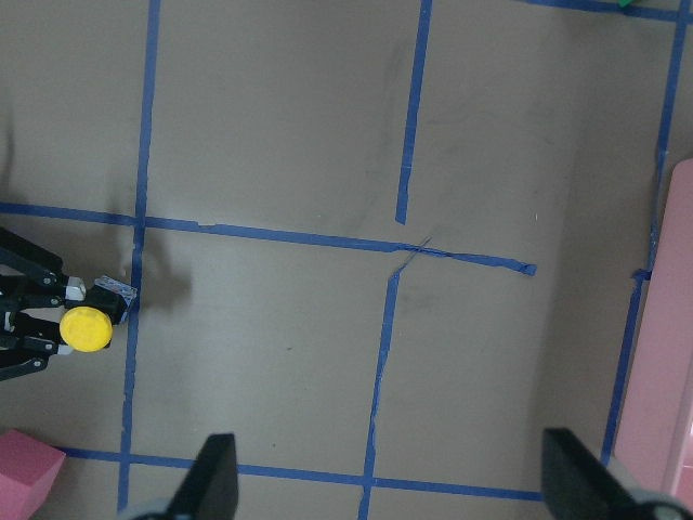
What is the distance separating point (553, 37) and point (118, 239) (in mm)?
439

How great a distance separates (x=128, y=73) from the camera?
45.0 cm

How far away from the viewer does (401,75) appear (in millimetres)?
454

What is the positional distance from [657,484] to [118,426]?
1.610 ft

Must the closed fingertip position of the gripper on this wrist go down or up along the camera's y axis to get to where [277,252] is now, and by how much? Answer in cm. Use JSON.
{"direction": "up", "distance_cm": 6.6}

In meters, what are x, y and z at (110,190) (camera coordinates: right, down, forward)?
(-0.218, -0.066, 0.463)

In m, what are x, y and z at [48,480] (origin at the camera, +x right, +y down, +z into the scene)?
(-0.284, 0.207, 0.473)

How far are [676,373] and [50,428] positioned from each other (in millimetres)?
575

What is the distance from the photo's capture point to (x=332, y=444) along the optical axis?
0.50 metres

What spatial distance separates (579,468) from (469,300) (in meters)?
0.36

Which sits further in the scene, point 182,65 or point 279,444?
point 279,444

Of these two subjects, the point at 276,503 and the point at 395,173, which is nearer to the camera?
the point at 395,173

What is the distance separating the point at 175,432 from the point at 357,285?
0.23 meters

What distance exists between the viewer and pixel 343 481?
1.640 feet

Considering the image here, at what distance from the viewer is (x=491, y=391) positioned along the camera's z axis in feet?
1.61

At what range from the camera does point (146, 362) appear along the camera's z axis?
483mm

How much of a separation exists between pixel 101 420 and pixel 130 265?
157 millimetres

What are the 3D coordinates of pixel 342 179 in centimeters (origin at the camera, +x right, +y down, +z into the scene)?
(-0.5, -7.6, 46.5)

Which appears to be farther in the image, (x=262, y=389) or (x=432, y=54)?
(x=262, y=389)

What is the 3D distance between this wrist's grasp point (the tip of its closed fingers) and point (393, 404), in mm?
343

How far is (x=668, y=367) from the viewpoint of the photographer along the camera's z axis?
1.412 feet

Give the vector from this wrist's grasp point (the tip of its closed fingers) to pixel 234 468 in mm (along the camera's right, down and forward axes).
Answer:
(-45, 1, -17)

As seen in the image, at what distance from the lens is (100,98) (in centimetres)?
45.3

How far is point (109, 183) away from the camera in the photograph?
1.516 ft

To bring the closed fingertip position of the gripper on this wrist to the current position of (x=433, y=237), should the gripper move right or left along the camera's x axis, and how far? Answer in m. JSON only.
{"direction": "right", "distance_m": 0.068}
